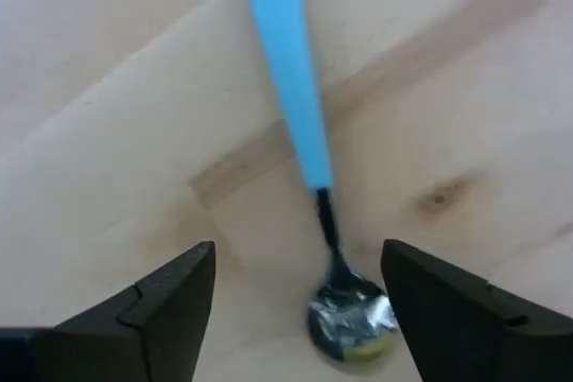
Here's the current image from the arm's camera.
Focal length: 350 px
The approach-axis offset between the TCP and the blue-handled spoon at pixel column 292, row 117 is 0.8 centimetres.
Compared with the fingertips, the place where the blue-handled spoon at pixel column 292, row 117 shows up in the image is higher.
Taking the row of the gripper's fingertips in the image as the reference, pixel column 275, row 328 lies below it.
